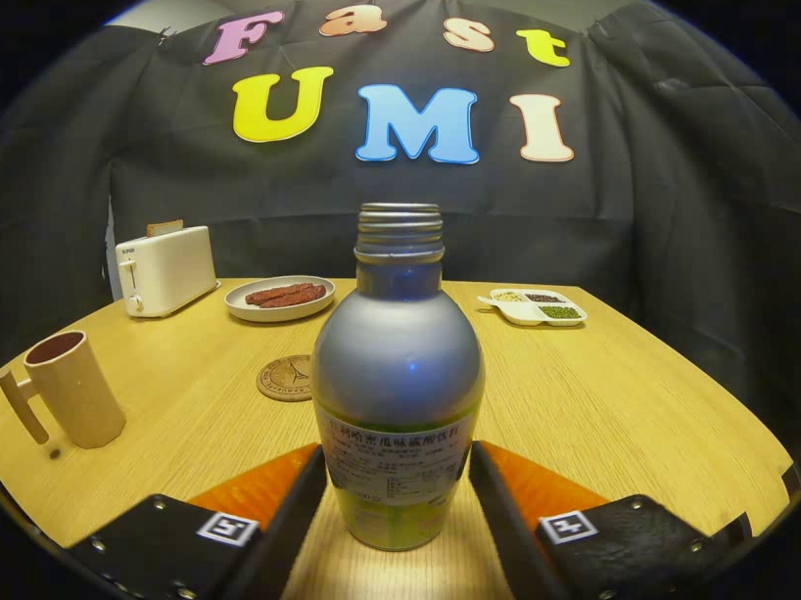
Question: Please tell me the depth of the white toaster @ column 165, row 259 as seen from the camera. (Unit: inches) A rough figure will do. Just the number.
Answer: 18

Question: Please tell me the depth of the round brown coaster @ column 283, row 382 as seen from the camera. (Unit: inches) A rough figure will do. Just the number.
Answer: 11

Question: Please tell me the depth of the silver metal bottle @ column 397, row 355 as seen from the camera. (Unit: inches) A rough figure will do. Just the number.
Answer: 4

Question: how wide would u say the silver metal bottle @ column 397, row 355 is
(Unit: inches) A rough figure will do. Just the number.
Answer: 2

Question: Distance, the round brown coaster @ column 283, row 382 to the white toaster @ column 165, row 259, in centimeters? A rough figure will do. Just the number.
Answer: 41

